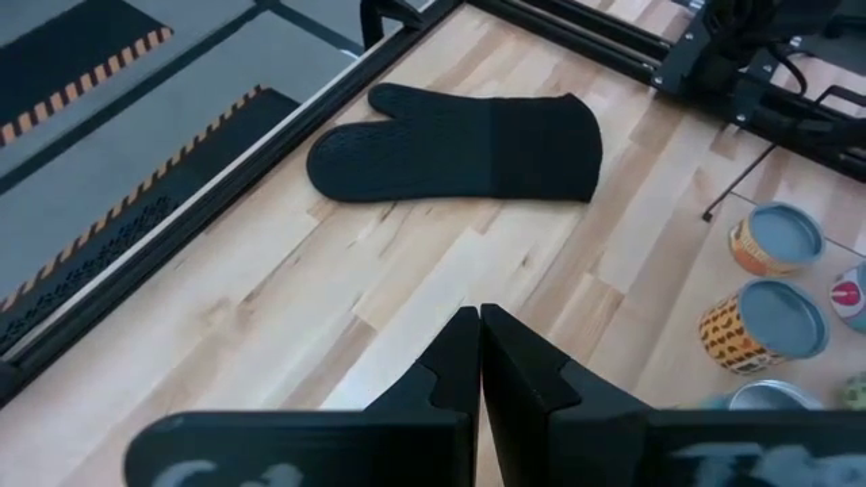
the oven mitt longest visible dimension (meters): 0.333
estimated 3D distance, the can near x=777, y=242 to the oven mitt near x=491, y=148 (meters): 0.293
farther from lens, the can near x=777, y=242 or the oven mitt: oven mitt
